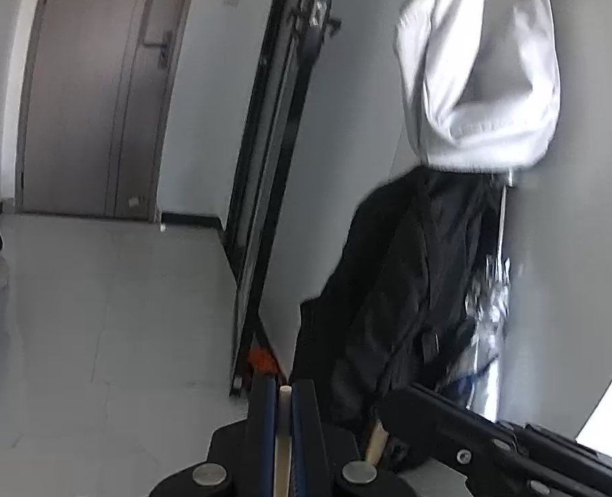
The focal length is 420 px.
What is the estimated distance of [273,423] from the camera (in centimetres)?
9.5

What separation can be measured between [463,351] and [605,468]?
1.002 feet

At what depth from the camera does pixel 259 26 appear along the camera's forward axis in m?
2.054

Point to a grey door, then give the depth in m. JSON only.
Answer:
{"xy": [115, 49], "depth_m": 1.885}

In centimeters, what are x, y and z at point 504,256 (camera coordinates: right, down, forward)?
(23.4, 0.5, 45.6)

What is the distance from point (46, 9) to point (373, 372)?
237.2 centimetres

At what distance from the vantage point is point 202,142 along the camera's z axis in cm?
222.8

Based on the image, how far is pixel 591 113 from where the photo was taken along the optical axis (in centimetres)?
35.4

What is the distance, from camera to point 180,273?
175.5cm

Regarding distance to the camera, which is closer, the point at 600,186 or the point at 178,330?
the point at 600,186

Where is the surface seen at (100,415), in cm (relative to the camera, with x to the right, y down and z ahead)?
(-50.5, 40.5, 88.2)

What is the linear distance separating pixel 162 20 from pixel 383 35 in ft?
5.345

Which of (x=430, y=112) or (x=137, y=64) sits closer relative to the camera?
(x=430, y=112)

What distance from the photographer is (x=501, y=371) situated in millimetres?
423

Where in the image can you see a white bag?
(477, 58)

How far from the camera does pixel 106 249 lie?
5.962 ft

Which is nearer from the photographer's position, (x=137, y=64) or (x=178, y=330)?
(x=178, y=330)

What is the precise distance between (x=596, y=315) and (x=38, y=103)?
8.037 ft

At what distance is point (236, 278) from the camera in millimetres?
1832
